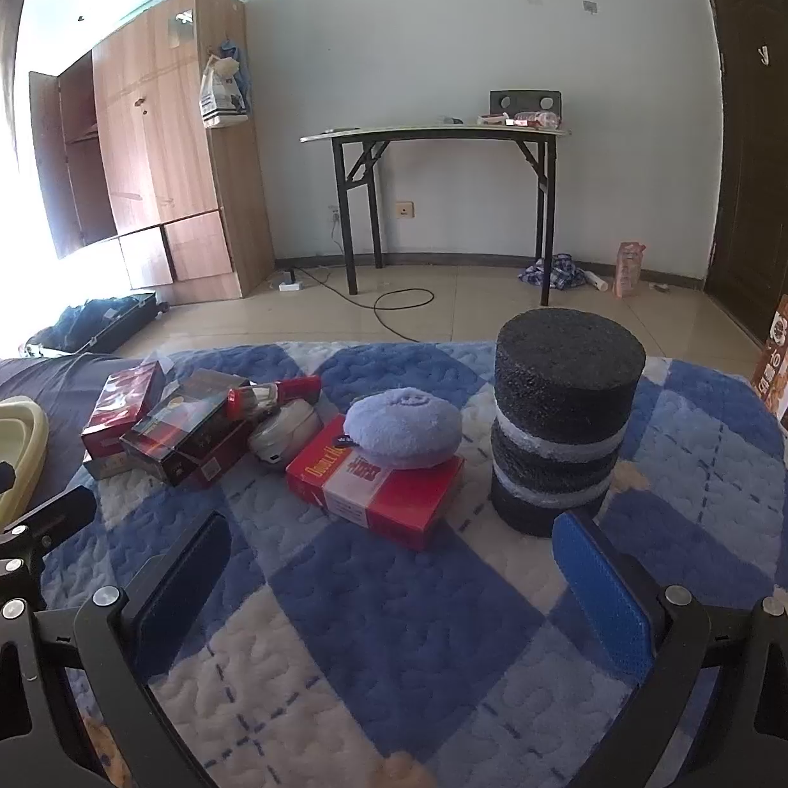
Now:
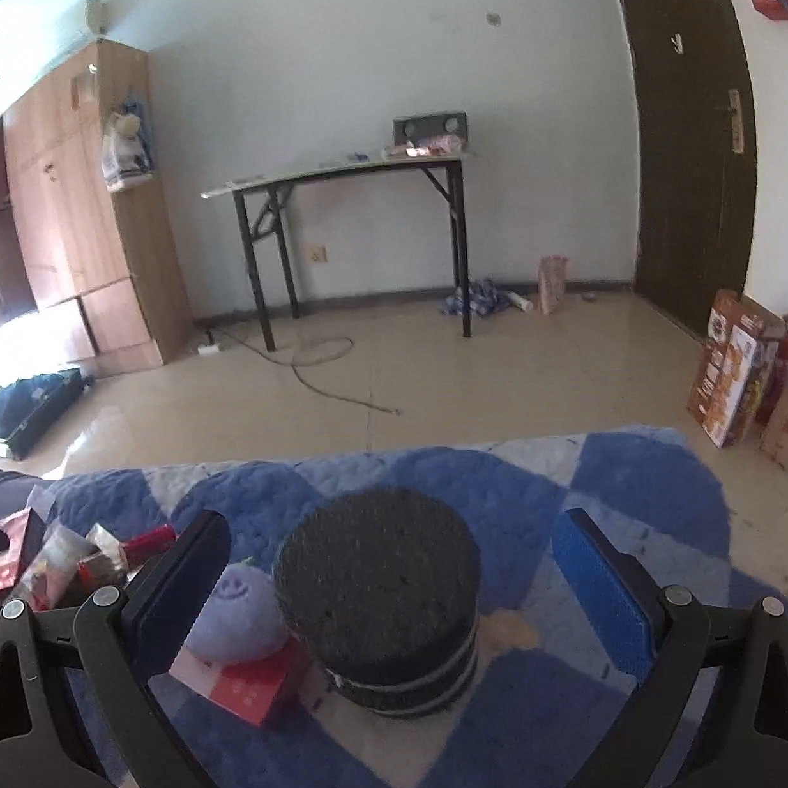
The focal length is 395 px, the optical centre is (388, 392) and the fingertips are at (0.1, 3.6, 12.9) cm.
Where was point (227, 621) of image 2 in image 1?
[414, 419]
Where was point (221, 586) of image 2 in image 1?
[404, 398]
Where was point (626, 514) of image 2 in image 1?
[707, 411]
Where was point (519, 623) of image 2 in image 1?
[633, 470]
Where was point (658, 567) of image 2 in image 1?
[732, 452]
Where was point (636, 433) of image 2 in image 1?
[711, 369]
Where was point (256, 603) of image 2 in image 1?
[438, 408]
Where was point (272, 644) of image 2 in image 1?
[451, 446]
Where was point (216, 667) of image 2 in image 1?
[381, 475]
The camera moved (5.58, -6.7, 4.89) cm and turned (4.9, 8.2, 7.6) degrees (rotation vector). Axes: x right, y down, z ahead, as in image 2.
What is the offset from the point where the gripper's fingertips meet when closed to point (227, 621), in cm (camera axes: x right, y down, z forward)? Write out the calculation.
Match in image 1: (414, 419)
Lens distortion: too large to triangulate
Estimated depth ≈ 13.7 cm
Right of the camera ≈ -6.9 cm
Down from the camera ≈ 9.7 cm
From the fingertips = (right, down, depth) - fingertips = (-6.9, 9.7, 13.7) - (0.1, 3.6, 12.9) = (-7.0, 6.1, 0.8) cm
Is that point where the fingertips would close? no
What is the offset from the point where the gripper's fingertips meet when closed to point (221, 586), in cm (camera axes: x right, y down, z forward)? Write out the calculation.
Match in image 1: (404, 398)
Lens distortion: too large to triangulate
Estimated depth ≈ 15.0 cm
Right of the camera ≈ -7.5 cm
Down from the camera ≈ 8.7 cm
From the fingertips = (right, down, depth) - fingertips = (-7.5, 8.7, 15.0) - (0.1, 3.6, 12.9) = (-7.6, 5.1, 2.1) cm
Is that point where the fingertips would close? no
